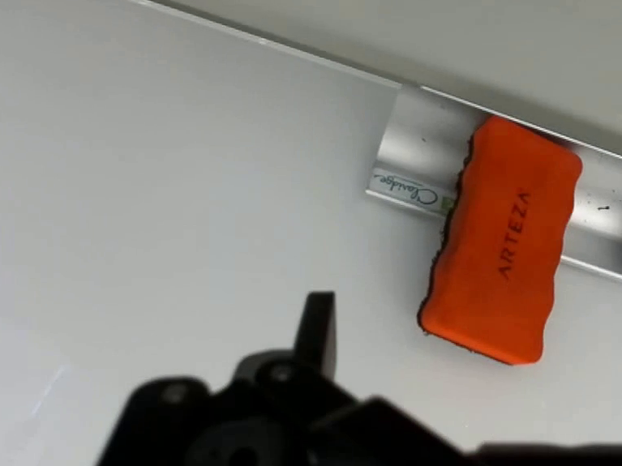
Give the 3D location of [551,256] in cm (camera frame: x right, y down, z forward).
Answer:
(11.0, 1.1, 26.3)

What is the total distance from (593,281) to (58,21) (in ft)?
1.093

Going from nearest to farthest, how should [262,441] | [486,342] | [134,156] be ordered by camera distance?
[262,441] < [486,342] < [134,156]

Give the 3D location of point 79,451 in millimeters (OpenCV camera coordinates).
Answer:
(-111, 106, 302)

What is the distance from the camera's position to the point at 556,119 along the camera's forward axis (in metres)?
0.288

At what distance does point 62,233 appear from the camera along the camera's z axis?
31.9 centimetres

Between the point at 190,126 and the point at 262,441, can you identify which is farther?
the point at 190,126

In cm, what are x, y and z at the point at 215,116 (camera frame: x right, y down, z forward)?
(-5.2, -6.5, 34.0)

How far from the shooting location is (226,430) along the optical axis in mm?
113

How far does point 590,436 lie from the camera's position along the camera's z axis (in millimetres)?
297

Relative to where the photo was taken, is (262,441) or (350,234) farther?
(350,234)

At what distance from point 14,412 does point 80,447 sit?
3.5 cm

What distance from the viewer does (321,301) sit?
148 millimetres

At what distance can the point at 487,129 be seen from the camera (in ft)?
0.924

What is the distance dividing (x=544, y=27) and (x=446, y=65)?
0.185ft

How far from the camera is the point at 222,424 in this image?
112 mm

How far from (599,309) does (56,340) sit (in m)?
0.283

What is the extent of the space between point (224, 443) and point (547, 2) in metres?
0.292

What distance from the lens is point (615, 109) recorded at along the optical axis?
0.291 meters

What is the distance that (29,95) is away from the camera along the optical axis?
339 mm

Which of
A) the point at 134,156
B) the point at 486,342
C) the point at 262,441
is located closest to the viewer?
the point at 262,441

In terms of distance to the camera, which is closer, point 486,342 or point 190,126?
point 486,342

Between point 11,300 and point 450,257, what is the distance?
215 mm
